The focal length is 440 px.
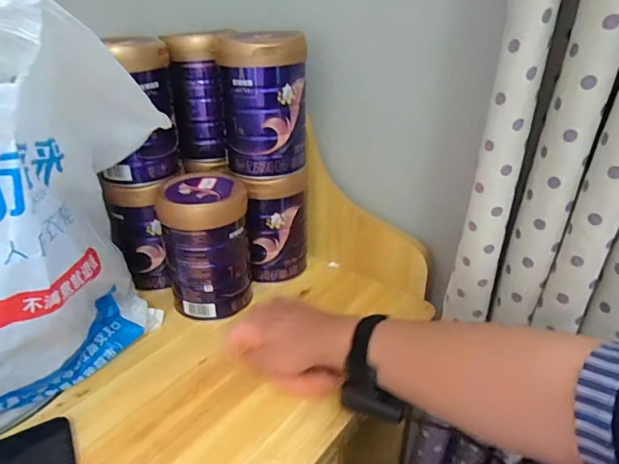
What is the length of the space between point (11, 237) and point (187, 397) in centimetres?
27.4

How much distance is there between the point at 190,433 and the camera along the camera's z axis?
1.579ft

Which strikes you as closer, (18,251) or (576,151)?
(18,251)

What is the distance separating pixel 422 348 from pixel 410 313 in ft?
0.922

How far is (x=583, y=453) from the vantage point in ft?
1.084

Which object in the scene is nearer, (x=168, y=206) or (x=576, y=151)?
(x=576, y=151)

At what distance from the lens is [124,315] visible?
24.18 inches

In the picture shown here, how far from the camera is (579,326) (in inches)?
18.59

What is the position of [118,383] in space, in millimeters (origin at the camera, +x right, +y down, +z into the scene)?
(-245, 194, 549)

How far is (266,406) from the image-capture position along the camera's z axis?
20.09 inches

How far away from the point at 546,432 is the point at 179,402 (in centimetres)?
37.9

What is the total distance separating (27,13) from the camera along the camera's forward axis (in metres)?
0.329

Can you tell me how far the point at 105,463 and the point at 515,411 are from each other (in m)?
0.400

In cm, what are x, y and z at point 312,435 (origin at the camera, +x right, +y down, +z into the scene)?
(0.2, 22.1, 48.2)

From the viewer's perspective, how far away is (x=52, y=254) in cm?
42.3

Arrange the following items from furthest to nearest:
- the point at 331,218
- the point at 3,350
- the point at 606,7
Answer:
the point at 331,218, the point at 3,350, the point at 606,7

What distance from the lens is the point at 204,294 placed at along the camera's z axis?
63.5cm

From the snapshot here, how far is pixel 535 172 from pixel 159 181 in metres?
0.483

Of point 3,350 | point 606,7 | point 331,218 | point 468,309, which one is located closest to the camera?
point 606,7

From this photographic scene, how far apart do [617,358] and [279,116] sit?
18.27 inches

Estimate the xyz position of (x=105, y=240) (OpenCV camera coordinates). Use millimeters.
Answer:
(-268, 11, 561)

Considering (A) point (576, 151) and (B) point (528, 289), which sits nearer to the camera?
(A) point (576, 151)

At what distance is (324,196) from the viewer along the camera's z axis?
2.564 feet
